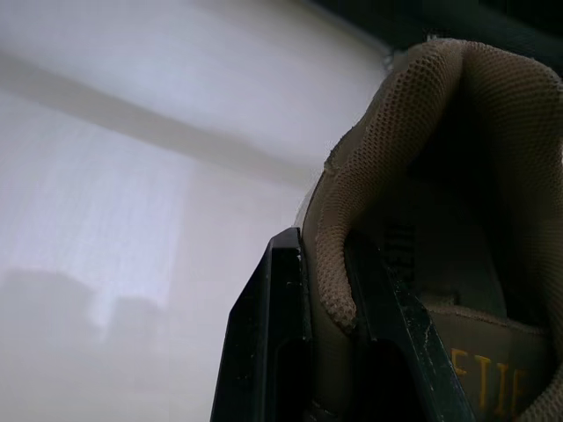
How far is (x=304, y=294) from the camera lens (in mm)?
67

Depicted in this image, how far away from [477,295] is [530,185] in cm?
3.7

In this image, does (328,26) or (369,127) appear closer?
(369,127)

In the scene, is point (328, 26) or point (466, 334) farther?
point (328, 26)

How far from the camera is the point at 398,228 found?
10.3 cm

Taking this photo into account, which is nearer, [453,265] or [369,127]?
[369,127]

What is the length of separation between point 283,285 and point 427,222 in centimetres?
5.8

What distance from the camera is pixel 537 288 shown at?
0.09m

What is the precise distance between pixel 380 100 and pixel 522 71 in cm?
3.1

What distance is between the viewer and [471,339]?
80 mm

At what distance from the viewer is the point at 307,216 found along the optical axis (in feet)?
0.26

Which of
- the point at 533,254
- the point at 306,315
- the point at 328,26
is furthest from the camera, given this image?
the point at 328,26

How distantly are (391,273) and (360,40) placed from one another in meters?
0.92

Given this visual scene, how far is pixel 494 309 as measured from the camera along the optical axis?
0.10 meters

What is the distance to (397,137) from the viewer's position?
2.85 inches

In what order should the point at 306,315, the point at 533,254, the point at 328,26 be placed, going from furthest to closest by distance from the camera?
the point at 328,26 > the point at 533,254 > the point at 306,315

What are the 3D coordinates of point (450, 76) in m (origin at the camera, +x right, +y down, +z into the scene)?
(0.035, -0.028, 0.071)

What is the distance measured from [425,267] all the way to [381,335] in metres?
0.05

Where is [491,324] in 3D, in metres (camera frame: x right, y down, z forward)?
(0.050, 0.027, 0.083)

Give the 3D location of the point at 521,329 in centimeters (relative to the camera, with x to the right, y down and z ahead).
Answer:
(5.8, 2.9, 8.3)

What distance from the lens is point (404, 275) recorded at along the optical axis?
3.98 inches

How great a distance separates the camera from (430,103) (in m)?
0.07
